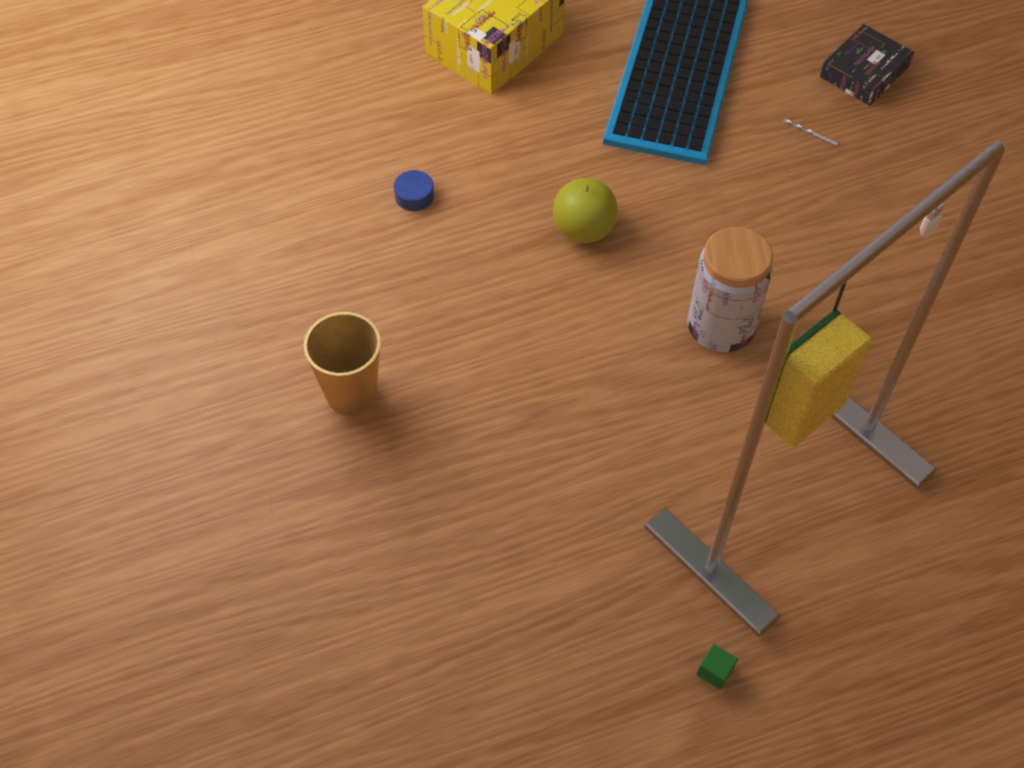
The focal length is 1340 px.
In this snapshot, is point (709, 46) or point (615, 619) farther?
point (709, 46)

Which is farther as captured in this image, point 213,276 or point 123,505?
point 213,276

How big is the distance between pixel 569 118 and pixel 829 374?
2.513 ft

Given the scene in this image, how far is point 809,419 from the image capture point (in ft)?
3.468

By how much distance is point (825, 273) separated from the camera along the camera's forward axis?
5.101 feet

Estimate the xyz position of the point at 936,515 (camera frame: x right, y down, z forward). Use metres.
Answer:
(0.441, 0.137, 1.390)

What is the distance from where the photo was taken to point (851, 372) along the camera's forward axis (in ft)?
3.438

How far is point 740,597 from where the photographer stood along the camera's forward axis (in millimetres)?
1328

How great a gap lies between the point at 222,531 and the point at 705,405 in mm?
531

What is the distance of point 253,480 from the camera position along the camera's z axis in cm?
140.8

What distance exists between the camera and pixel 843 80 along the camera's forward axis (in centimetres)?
169.5

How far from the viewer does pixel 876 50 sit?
67.25 inches

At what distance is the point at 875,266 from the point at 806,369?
0.601m

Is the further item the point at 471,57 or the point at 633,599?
the point at 471,57

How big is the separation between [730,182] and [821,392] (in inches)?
25.67

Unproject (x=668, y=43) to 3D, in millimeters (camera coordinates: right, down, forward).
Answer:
(202, -440, 1732)

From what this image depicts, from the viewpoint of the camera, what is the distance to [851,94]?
5.583ft
